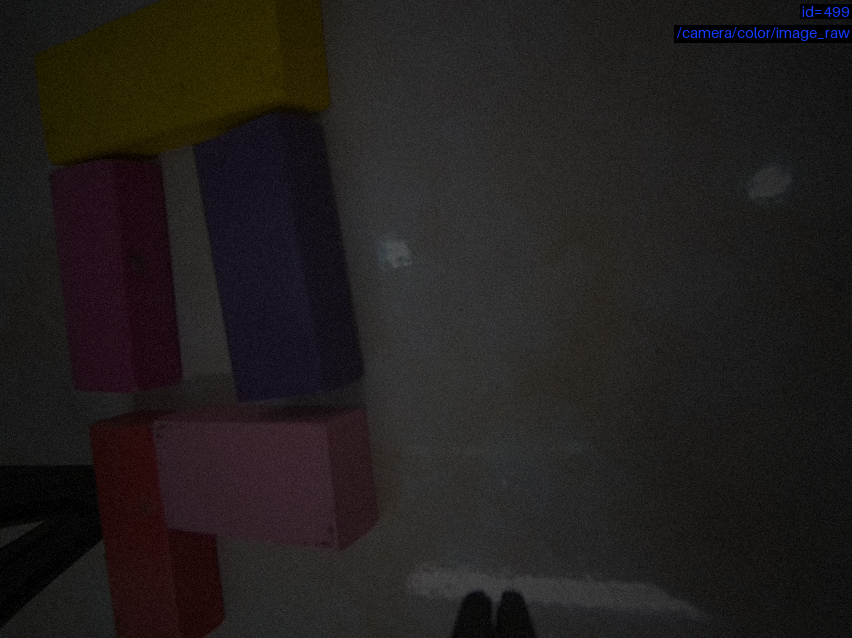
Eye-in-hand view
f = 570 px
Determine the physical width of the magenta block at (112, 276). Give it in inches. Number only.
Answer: 1.2
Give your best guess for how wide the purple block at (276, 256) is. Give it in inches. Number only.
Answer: 1.2
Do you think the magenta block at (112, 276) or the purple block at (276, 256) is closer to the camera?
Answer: purple block
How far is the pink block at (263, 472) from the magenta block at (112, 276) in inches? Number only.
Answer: 2.7
